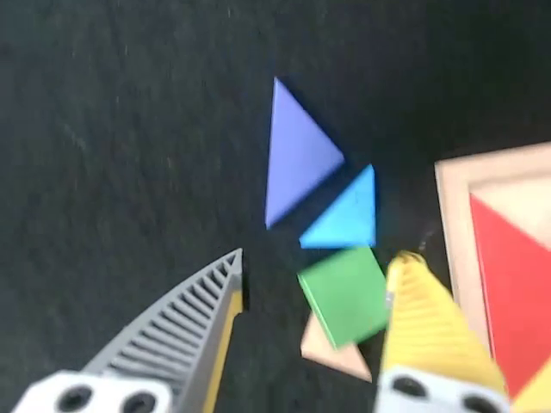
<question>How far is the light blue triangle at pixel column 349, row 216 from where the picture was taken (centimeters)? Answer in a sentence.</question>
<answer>The range from the camera to the light blue triangle at pixel column 349, row 216 is 17.4 cm.</answer>
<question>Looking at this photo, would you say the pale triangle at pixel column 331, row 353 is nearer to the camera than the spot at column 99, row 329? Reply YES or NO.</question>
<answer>YES.</answer>
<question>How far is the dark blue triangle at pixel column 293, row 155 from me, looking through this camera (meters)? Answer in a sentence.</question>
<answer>The range from the camera to the dark blue triangle at pixel column 293, row 155 is 0.175 m.</answer>
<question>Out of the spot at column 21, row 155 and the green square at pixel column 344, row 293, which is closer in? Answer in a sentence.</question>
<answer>Of the spot at column 21, row 155 and the green square at pixel column 344, row 293, the shallower in depth is the green square at pixel column 344, row 293.</answer>
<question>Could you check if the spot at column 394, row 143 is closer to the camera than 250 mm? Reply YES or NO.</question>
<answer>YES.</answer>
